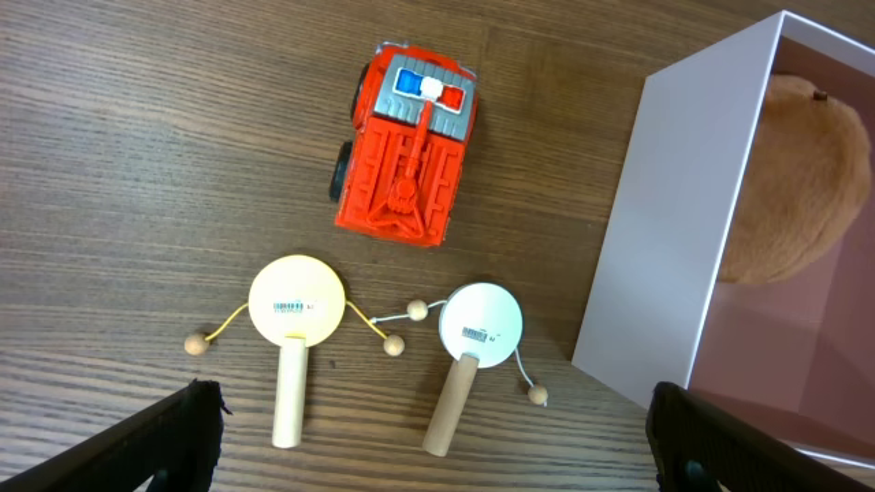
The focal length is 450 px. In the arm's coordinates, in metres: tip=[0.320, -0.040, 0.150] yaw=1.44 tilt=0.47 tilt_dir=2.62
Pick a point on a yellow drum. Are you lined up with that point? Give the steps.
Yellow drum: at (295, 304)
Going straight down, the gripper lands at: (381, 298)
Gap right in the image ~ -0.046 m
Gap up in the image ~ -0.001 m
Image right, in the arm's axes = (cos(yaw), sin(yaw)) = (cos(1.44), sin(1.44)) = (0.130, 0.991)
Image up, in the arm's axes = (-sin(yaw), cos(yaw)) = (-0.991, 0.130)
Move = gap right * image right + gap up * image up = -0.046 * (0.130, 0.991) + (-0.001) * (-0.991, 0.130) = (-0.005, -0.046) m
Target = tip + move = (0.320, -0.040) + (-0.005, -0.046) = (0.315, -0.086) m
Distance to move = sqrt((-0.005)**2 + (-0.046)**2) = 0.046 m
Lined up (within 0.02 m)? 0.046 >= 0.02, so no
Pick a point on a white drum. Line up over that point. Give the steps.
White drum: at (480, 324)
Going straight down, the gripper lands at: (381, 298)
Gap right in the image ~ 0.055 m
Gap up in the image ~ -0.015 m
Image right, in the arm's axes = (cos(yaw), sin(yaw)) = (cos(1.44), sin(1.44)) = (0.130, 0.991)
Image up, in the arm's axes = (-sin(yaw), cos(yaw)) = (-0.991, 0.130)
Move = gap right * image right + gap up * image up = 0.055 * (0.130, 0.991) + (-0.015) * (-0.991, 0.130) = (0.022, 0.053) m
Target = tip + move = (0.320, -0.040) + (0.022, 0.053) = (0.342, 0.013) m
Distance to move = sqrt(0.022**2 + 0.053**2) = 0.057 m
Lined up before moving (within 0.02 m)? 0.057 >= 0.02, so no
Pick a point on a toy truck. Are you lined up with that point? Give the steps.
Toy truck: at (408, 141)
Going straight down, the gripper lands at: (381, 298)
Gap right in the image ~ 0.005 m
Gap up in the image ~ 0.075 m
Image right, in the arm's axes = (cos(yaw), sin(yaw)) = (cos(1.44), sin(1.44)) = (0.130, 0.991)
Image up, in the arm's axes = (-sin(yaw), cos(yaw)) = (-0.991, 0.130)
Move = gap right * image right + gap up * image up = 0.005 * (0.130, 0.991) + 0.075 * (-0.991, 0.130) = (-0.074, 0.015) m
Target = tip + move = (0.320, -0.040) + (-0.074, 0.015) = (0.246, -0.025) m
Distance to move = sqrt((-0.074)**2 + 0.015**2) = 0.076 m
Lined up (within 0.02 m)? 0.076 >= 0.02, so no
